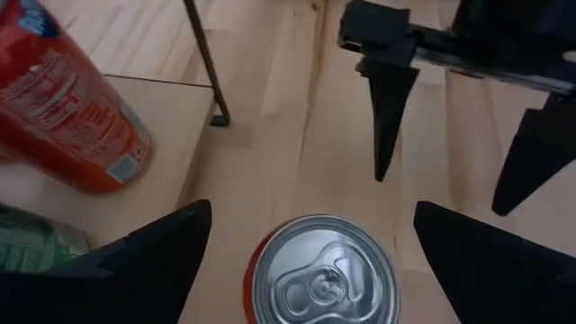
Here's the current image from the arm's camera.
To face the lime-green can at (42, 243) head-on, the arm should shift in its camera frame down.
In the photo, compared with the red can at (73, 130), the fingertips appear lower.
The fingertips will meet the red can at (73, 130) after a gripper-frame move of 123 mm left, 21 mm up and 50 mm forward.
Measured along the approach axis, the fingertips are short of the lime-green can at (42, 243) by 28 mm.
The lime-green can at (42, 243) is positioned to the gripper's left.
